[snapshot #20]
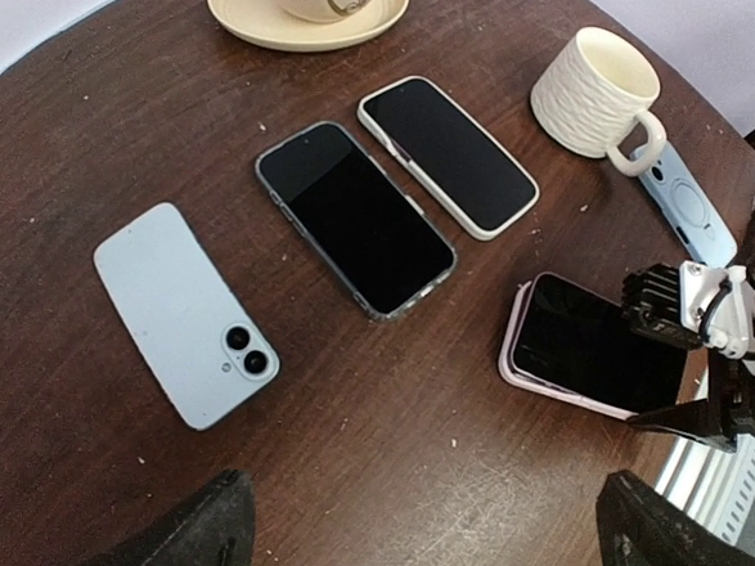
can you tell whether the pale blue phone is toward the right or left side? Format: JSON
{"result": "left"}
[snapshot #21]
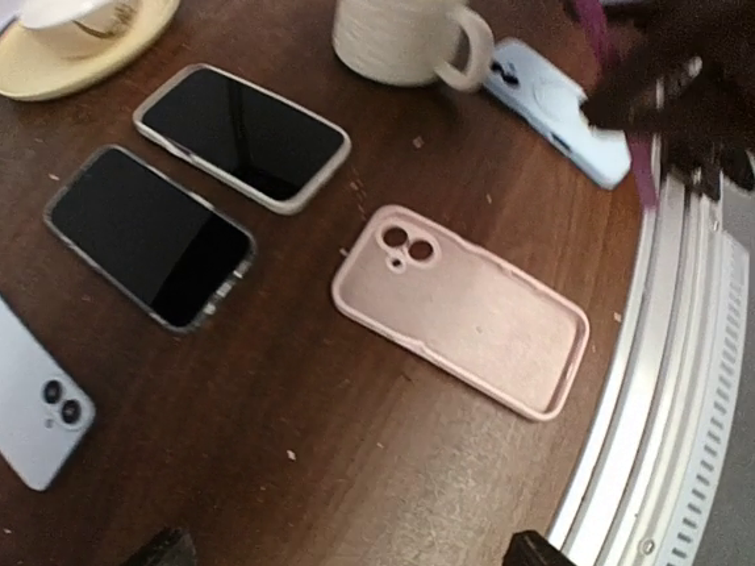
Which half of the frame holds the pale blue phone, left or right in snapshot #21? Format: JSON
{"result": "right"}
